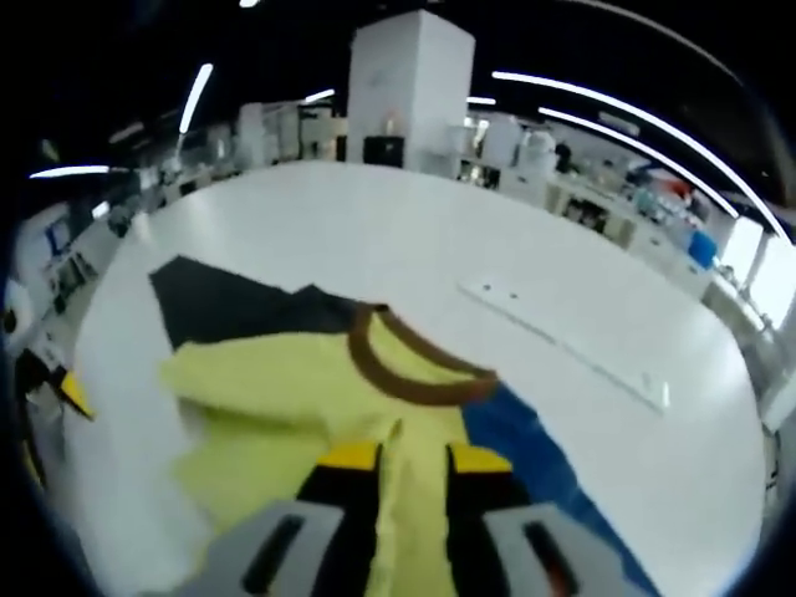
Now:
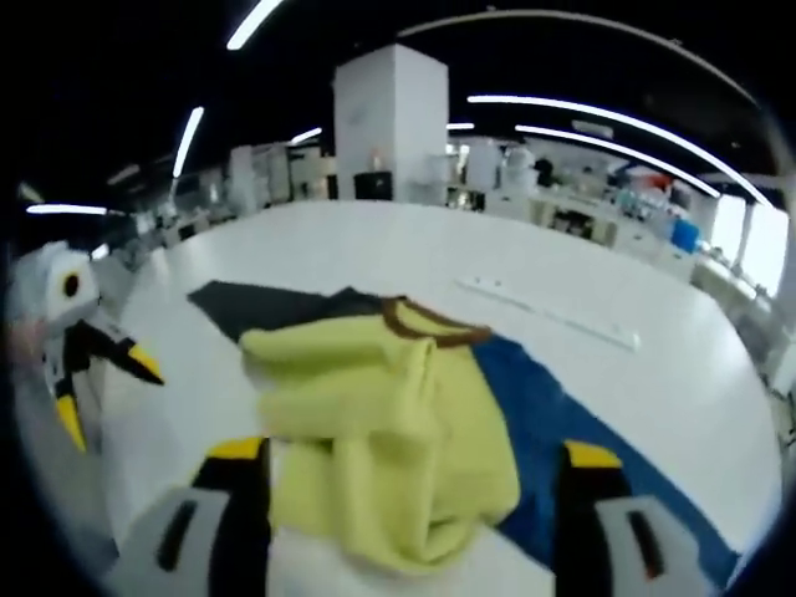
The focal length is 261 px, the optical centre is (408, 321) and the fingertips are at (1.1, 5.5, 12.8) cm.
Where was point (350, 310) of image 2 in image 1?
[309, 323]
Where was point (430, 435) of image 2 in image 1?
[382, 559]
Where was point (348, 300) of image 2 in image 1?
[311, 305]
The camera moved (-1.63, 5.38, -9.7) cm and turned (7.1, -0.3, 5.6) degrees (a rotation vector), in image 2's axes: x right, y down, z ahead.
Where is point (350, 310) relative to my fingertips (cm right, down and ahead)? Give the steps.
In image 1: (309, 323)
Lens distortion: small
Without the rotation = (309, 323) rotated by (-7.1, 0.3, -5.6) degrees = (312, 365)
Shift in y = 365 − 310 = 55 px
Pixels from centre = 365 − 321 = 44 px
Depth = (focal length × move down − pixels from centre × move ahead) ÷ shift = (261 × 5.38 − 44 × (-9.7)) ÷ 55 = (1404.18 − (-426.8)) ÷ 55 = 1830.98 ÷ 55 = 33.3 cm
Right of the camera ≈ -7.6 cm
Down from the camera ≈ -1.5 cm
From the fingertips = (right, down, depth) − fingertips = (-7.6, -1.5, 33.3) − (1.1, 5.5, 12.8) = (-8.7, -7.0, 20.5) cm
Between the fingers? no
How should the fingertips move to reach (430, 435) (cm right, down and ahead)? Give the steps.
In image 1: (382, 559)
Lens distortion: too large to triangulate
Depth ≈ 17.6 cm
Right of the camera ≈ 1.6 cm
Down from the camera ≈ 8.3 cm
From the fingertips = (right, down, depth) − fingertips = (1.6, 8.3, 17.6) − (1.1, 5.5, 12.8) = (0.5, 2.8, 4.8) cm
Between the fingers? no
